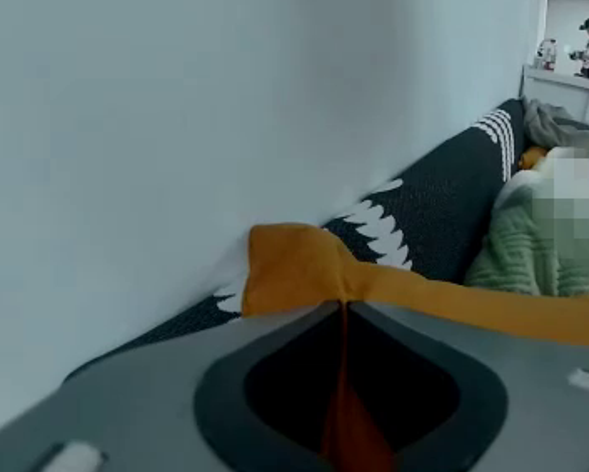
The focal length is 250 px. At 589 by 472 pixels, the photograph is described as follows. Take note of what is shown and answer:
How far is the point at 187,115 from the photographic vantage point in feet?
0.422

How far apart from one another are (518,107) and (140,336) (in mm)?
1160

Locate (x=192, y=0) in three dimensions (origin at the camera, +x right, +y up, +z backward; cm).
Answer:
(-6.1, 11.9, -9.6)

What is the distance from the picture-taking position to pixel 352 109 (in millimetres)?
203

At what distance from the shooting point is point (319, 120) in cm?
18.7

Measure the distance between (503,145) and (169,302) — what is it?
27.05 inches

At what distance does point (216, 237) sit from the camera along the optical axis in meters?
0.177

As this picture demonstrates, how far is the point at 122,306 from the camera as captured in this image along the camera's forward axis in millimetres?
153

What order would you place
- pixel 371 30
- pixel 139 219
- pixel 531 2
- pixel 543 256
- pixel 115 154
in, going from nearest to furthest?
pixel 115 154 → pixel 139 219 → pixel 371 30 → pixel 543 256 → pixel 531 2

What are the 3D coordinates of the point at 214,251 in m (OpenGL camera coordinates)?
(-0.056, -0.011, -0.181)

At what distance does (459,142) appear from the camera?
1.183 ft

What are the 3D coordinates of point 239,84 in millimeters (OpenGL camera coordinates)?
(-37, 90, -136)

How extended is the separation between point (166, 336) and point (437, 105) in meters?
0.427

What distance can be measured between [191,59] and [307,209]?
14.8 centimetres

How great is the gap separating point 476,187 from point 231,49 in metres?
0.426

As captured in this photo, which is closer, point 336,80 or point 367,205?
point 336,80

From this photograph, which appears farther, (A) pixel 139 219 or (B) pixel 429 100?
(B) pixel 429 100

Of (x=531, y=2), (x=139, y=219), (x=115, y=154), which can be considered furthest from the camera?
(x=531, y=2)

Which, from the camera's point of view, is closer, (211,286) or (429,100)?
(211,286)

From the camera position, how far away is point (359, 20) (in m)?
0.159

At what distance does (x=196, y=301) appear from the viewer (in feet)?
0.610

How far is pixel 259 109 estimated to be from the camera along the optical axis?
15.2 cm

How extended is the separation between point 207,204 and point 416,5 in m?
0.305
